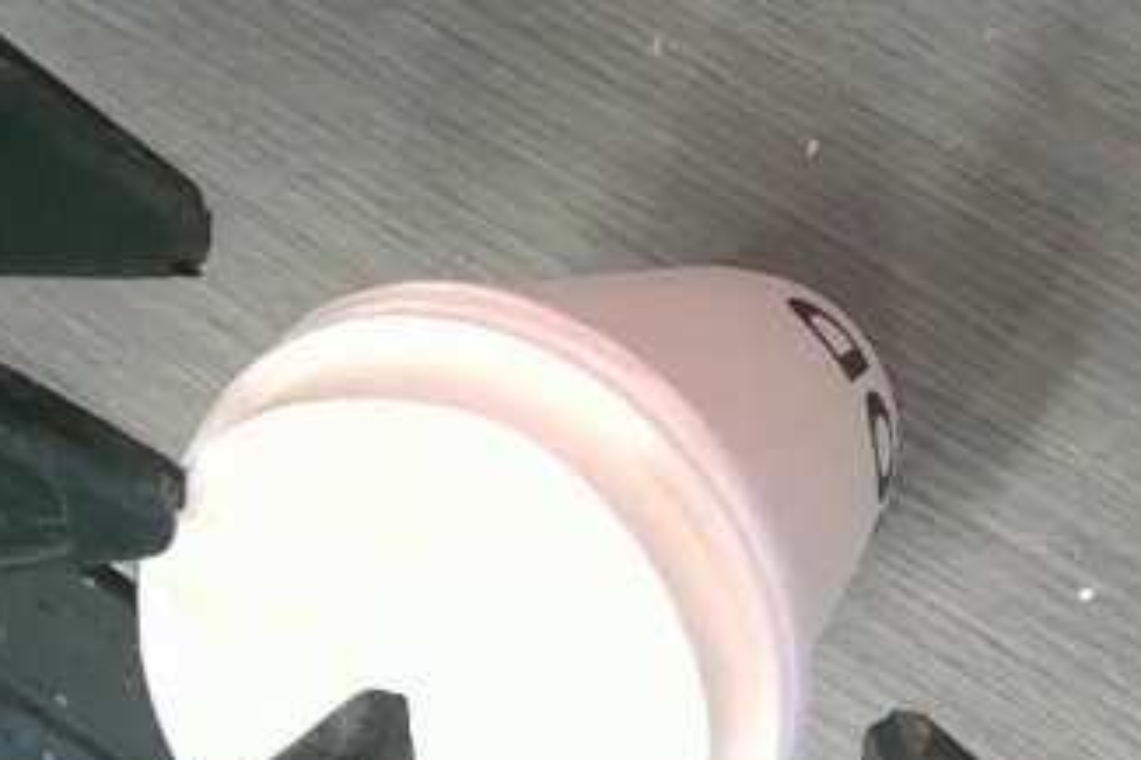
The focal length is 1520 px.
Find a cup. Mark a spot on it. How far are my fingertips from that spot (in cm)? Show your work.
Where the fingertips would meet: pixel (633, 736), depth ≈ 14.9 cm
Cup: pixel (533, 481), depth ≈ 17.1 cm
Forward = object depth − fingertip depth = 17.1 − 14.9 = 2.2 cm
Right of the fingertips ≈ -1.2 cm
Down from the fingertips ≈ -2.6 cm
Total distance = √(forward² + right² + down²) = √(2.2² + (-1.2)² + (-2.6)²) = 3.6 cm
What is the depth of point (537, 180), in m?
0.296
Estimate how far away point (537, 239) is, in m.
0.300
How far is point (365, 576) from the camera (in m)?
0.182
